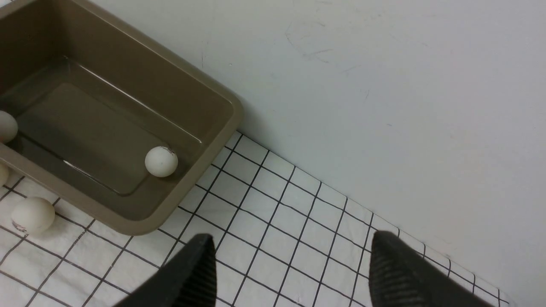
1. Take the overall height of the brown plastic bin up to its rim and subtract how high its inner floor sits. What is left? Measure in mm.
88 millimetres
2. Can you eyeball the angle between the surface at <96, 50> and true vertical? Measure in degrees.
9°
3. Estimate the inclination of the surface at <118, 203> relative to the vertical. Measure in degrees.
90°
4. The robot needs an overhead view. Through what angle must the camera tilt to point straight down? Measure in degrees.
38°
